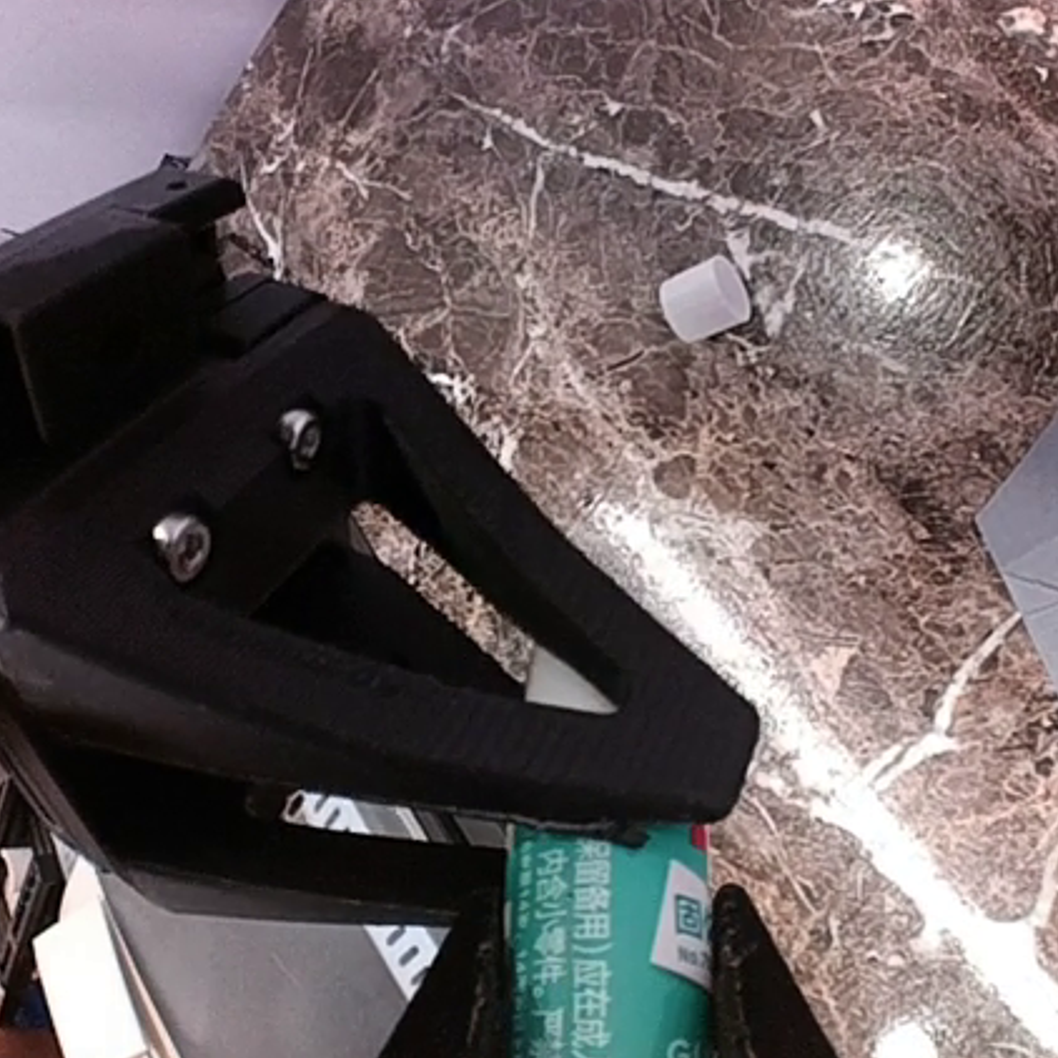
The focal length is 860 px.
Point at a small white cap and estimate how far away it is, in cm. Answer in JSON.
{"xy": [703, 297], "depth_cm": 27.0}
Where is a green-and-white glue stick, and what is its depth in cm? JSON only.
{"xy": [607, 921], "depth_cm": 7.7}
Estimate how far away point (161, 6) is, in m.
0.511
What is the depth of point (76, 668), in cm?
7.0
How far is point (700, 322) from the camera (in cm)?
27.6
